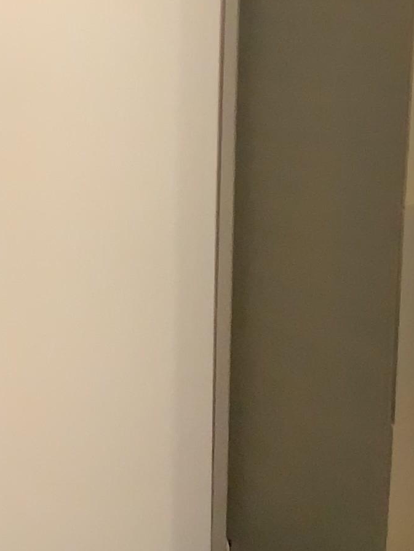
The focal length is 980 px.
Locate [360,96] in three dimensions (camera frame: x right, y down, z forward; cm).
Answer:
(35, -40, 221)

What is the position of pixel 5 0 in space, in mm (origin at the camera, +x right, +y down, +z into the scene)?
(-412, -563, 1941)

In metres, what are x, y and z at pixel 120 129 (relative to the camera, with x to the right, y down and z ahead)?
(-0.20, -0.33, 2.23)

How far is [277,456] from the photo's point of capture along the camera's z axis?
260 cm

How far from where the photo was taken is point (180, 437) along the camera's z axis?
261cm

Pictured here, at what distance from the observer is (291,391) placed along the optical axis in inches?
99.6

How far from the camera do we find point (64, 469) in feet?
7.81

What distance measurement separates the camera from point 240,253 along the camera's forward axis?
251 centimetres

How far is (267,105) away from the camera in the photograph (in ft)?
7.81

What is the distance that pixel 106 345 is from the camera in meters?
2.37

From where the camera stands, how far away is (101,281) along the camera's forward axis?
2307 mm

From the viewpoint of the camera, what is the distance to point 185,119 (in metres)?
2.35
